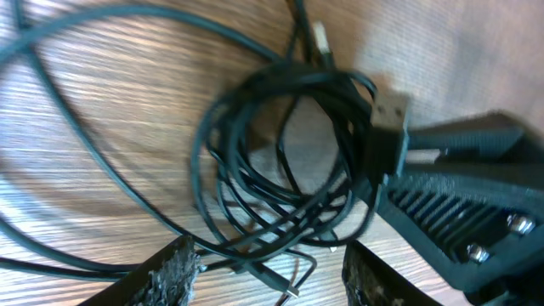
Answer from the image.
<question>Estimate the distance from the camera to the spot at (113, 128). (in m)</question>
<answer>0.115</answer>
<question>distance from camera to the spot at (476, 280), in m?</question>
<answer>0.121</answer>
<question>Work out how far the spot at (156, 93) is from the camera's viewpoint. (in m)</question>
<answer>0.116</answer>
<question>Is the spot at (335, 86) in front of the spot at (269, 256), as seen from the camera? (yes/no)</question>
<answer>yes</answer>
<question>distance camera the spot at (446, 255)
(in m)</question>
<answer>0.121</answer>
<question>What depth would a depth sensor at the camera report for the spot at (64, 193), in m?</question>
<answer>0.117</answer>
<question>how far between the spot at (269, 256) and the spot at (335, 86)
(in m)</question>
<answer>0.098</answer>
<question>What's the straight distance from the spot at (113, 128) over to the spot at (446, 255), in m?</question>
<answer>0.154</answer>
